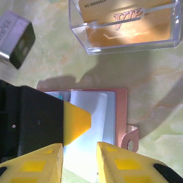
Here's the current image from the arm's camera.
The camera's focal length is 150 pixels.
<question>Up-down offset from the TCP line to the sleeves at pixel (79, 164), per the wrist camera (cm)?</question>
<answer>Down by 9.0 centimeters.</answer>
<question>If I want the fingers aimed exactly at the orange-yellow card at pixel (125, 24), how do I shift them without going forward (cm)?</question>
<answer>Right by 4.9 centimeters, then up by 7.1 centimeters.</answer>
<question>How far left or right of the fingertips is the sleeves at pixel (79, 164) (cm)?</question>
<answer>Right by 0.2 centimeters.</answer>
